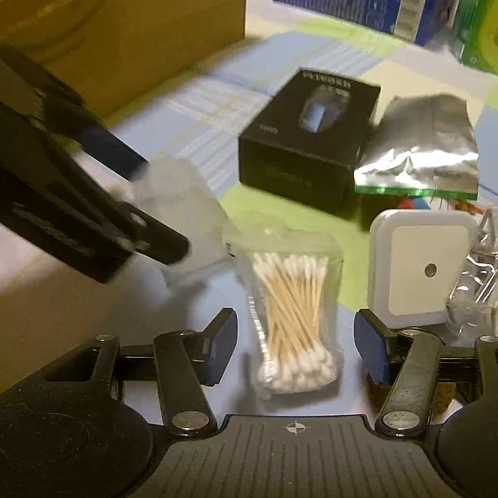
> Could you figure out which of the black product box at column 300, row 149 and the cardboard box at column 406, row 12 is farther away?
The cardboard box.
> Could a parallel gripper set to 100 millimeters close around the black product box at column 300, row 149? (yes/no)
Yes.
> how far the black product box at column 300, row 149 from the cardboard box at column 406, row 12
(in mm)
382 millimeters.
